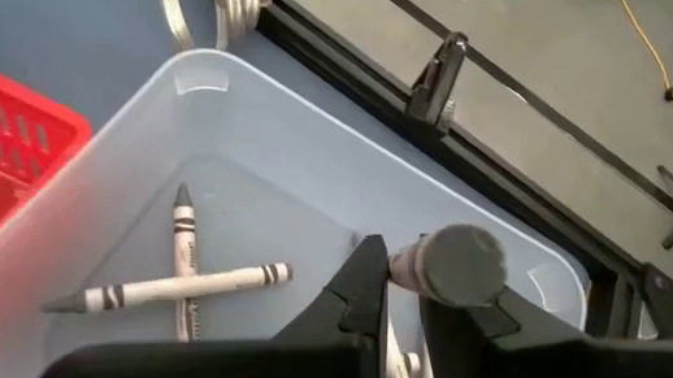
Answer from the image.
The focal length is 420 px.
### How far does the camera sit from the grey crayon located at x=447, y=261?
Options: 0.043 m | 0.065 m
0.065 m

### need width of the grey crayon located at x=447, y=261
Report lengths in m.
0.012 m

